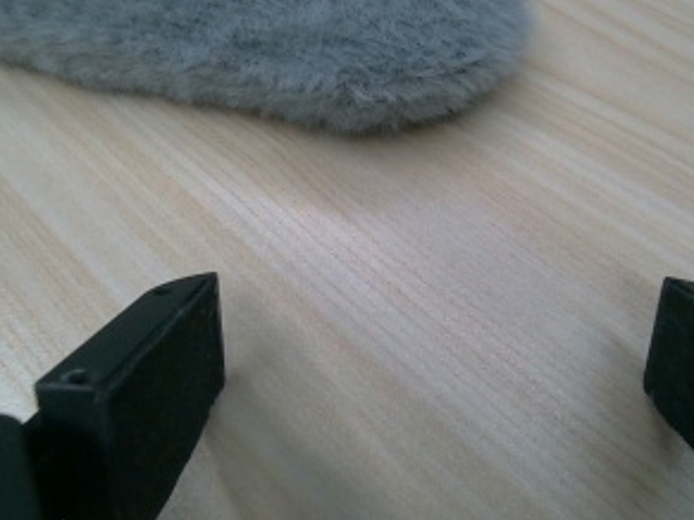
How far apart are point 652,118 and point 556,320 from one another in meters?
0.066

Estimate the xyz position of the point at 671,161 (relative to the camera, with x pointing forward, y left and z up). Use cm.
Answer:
(12.4, -8.1, 2.5)

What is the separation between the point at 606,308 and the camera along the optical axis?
0.108 m

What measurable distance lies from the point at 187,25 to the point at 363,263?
0.079 metres

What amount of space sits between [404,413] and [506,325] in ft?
0.094

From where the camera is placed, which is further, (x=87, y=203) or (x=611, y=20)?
(x=611, y=20)

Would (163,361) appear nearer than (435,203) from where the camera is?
Yes

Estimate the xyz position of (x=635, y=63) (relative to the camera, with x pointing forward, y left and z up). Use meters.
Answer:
(0.140, -0.081, 0.056)

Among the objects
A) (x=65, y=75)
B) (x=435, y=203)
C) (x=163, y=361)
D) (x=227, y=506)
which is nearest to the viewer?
(x=163, y=361)

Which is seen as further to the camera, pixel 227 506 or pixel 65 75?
pixel 65 75

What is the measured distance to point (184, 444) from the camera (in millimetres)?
76

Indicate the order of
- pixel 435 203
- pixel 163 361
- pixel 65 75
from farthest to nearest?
pixel 65 75, pixel 435 203, pixel 163 361

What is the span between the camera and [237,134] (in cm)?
13.6

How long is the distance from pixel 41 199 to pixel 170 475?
0.288ft

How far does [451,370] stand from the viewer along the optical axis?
0.104 metres

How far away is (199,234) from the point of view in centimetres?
12.2

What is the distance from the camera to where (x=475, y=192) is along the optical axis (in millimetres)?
123

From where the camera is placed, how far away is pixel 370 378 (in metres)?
0.104

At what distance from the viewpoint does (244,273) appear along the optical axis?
0.384 ft

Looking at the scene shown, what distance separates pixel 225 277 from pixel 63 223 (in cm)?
4.3

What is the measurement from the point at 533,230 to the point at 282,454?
0.073m

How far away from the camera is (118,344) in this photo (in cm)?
6.5

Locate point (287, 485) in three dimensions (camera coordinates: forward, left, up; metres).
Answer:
(0.096, 0.011, -0.042)
